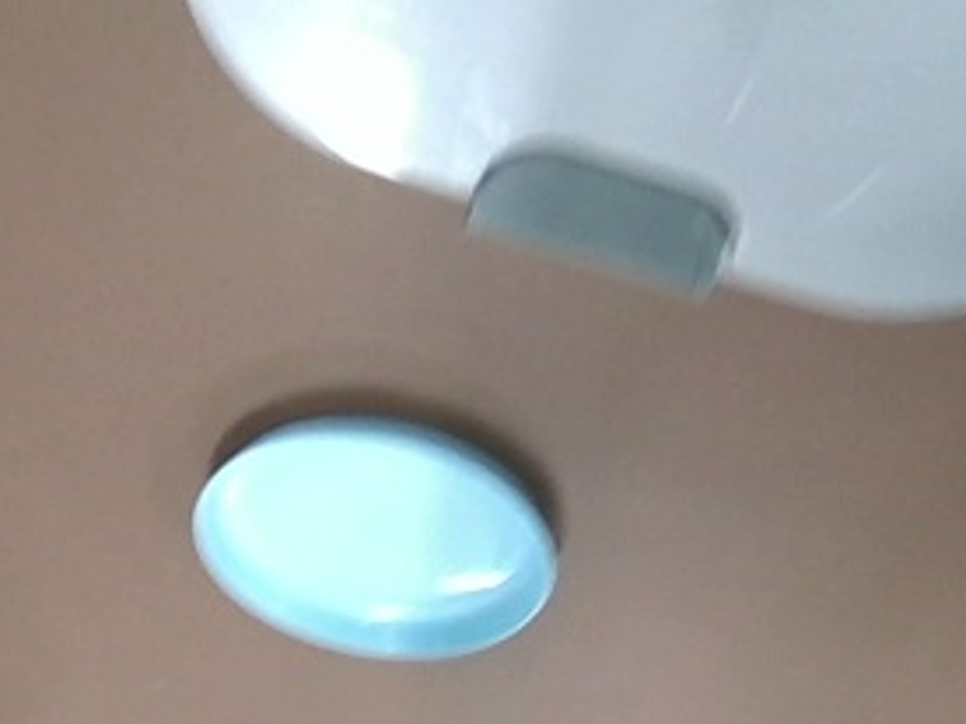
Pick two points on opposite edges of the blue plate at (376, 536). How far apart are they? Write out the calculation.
Physical size: about 18.8 cm
Opposite edges: (194, 538), (554, 538)
Apparent size = 554 - 194 = 360 px
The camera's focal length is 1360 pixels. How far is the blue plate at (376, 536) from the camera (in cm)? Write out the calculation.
Distance = focal length * physical size / apparent size = 1360 * 18.8 / 360 = 71.0 cm
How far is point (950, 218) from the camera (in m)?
0.319
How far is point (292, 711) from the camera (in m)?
0.877
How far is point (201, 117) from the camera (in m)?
0.523
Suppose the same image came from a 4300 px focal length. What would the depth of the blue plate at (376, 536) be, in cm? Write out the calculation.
Distance = focal length * physical size / apparent size = 4300 * 18.8 / 360 = 224.6 cm
